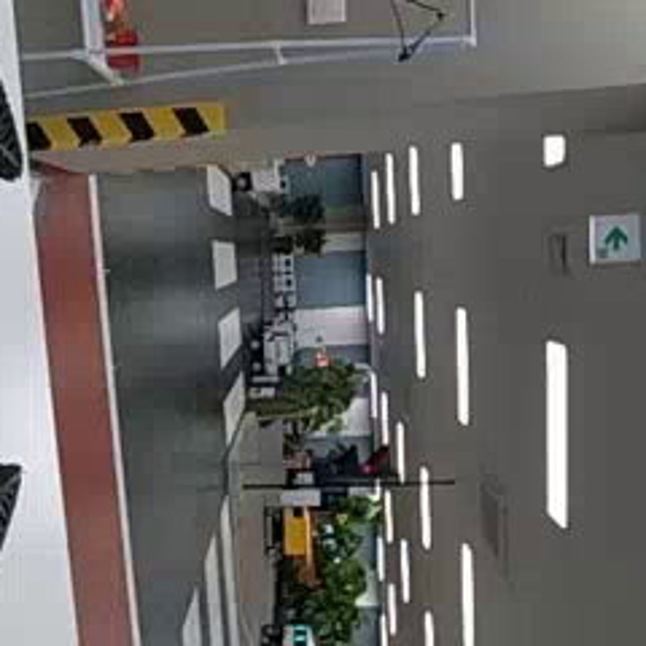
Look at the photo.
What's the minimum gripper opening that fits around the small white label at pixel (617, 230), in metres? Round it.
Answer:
0.24 m
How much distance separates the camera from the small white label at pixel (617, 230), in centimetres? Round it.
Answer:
277 cm
